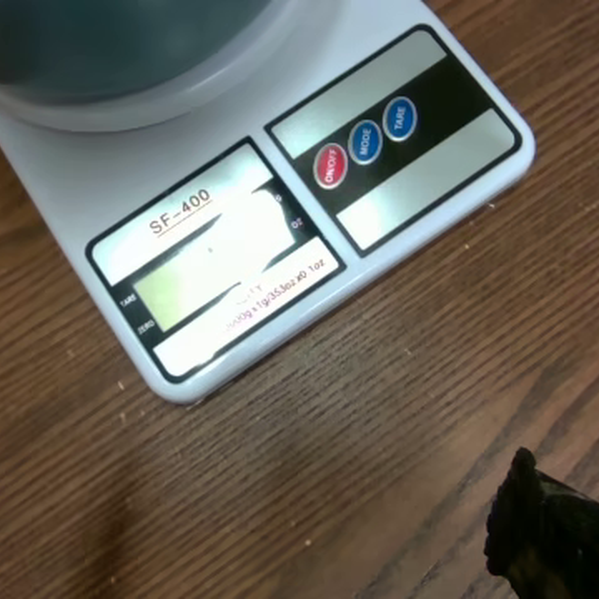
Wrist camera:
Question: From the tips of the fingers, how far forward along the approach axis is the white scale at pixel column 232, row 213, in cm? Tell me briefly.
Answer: 10.2 centimeters.

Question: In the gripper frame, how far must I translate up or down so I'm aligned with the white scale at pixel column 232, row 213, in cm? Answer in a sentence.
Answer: Move 1.9 centimeters up.

